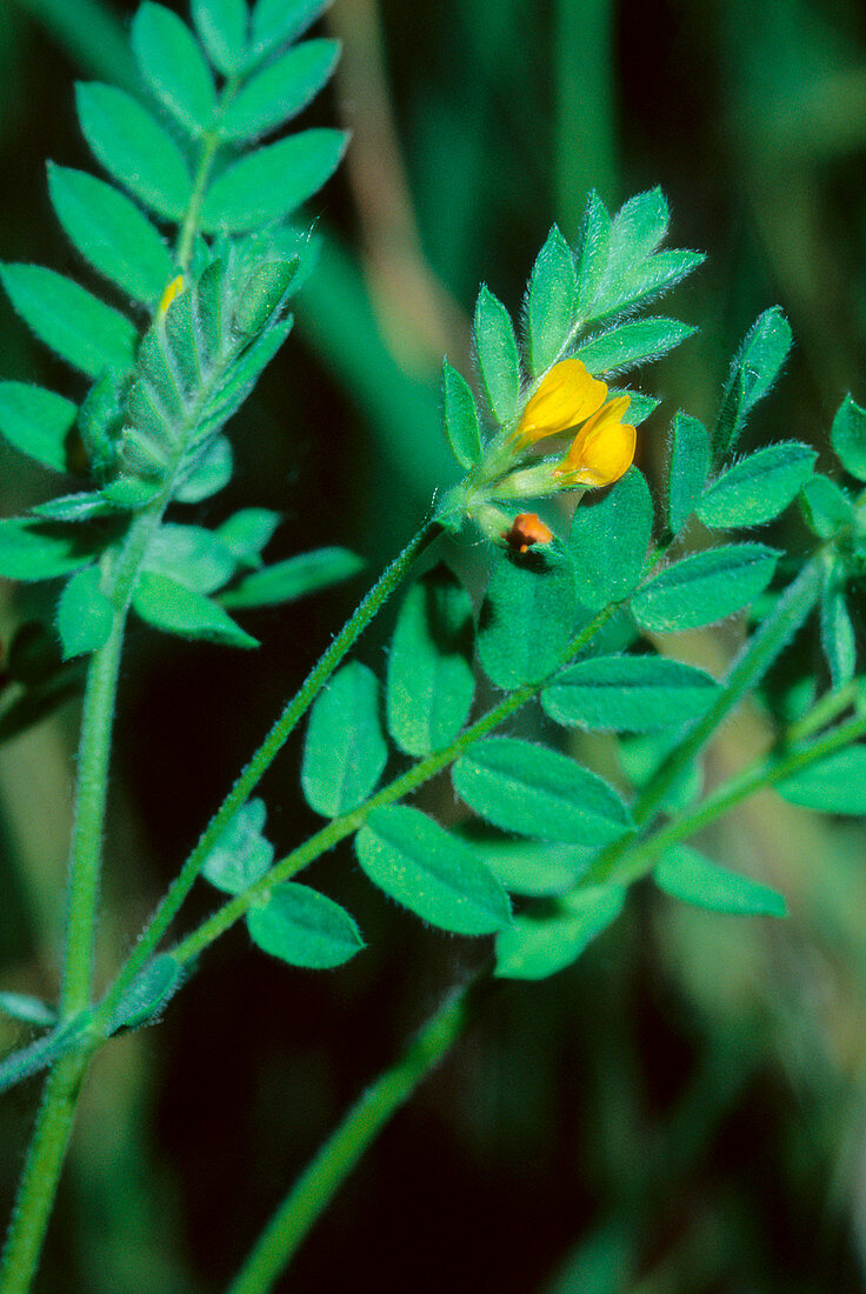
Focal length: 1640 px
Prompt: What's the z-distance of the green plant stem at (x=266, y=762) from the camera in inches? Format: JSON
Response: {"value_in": 3.4}

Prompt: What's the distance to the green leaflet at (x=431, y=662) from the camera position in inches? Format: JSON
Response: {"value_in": 3.7}

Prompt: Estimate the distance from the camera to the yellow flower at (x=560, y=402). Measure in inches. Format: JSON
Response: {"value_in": 3.3}

